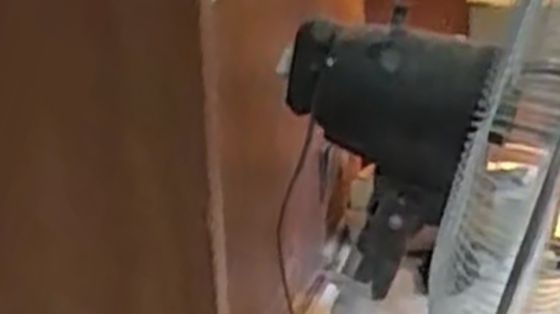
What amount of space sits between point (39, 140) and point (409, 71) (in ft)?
1.19

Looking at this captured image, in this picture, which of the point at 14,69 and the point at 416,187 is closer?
the point at 14,69

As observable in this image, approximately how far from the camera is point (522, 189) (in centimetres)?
139.6

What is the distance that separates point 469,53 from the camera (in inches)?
35.58

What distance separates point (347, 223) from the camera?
1454 millimetres

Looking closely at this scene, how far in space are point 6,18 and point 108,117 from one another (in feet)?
0.30

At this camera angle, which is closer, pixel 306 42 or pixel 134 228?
pixel 134 228

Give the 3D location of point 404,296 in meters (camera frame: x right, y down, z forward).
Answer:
(0.143, 0.161, 1.175)

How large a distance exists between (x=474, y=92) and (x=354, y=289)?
0.22m

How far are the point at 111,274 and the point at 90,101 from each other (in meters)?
0.12

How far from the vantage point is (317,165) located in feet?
4.17

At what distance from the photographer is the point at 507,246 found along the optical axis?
1.12 m

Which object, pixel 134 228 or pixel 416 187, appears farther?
pixel 416 187

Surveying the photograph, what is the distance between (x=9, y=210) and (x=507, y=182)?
851 mm

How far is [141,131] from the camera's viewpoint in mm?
625

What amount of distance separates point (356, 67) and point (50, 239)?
0.34 meters

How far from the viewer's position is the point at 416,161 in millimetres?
897

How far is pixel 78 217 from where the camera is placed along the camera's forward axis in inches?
26.73

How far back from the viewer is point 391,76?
0.91 m

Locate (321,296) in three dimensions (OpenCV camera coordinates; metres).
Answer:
(0.052, 0.173, 1.255)

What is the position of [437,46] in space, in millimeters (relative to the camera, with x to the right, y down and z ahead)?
(135, -94, 889)
